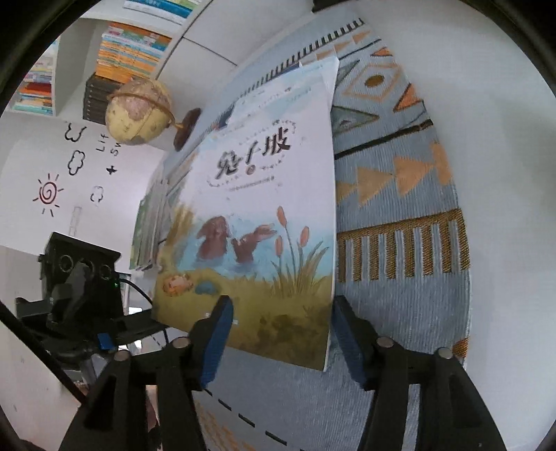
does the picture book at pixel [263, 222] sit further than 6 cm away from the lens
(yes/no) Yes.
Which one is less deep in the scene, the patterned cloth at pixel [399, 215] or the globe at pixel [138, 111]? The patterned cloth.
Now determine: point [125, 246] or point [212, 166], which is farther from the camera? Point [125, 246].
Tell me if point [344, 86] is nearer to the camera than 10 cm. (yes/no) No.
